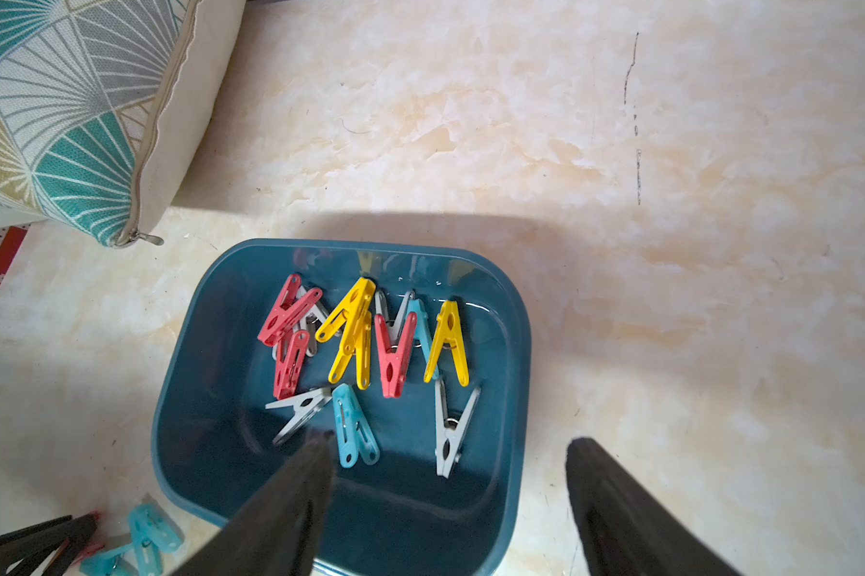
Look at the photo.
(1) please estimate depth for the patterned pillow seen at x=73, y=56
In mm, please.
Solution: 246 mm
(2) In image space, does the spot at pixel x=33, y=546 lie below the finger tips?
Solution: yes
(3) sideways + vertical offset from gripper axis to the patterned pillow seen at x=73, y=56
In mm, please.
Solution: left 284 mm and up 122 mm
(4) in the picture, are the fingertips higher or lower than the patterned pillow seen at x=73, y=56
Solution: lower
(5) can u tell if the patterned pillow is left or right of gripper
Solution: left
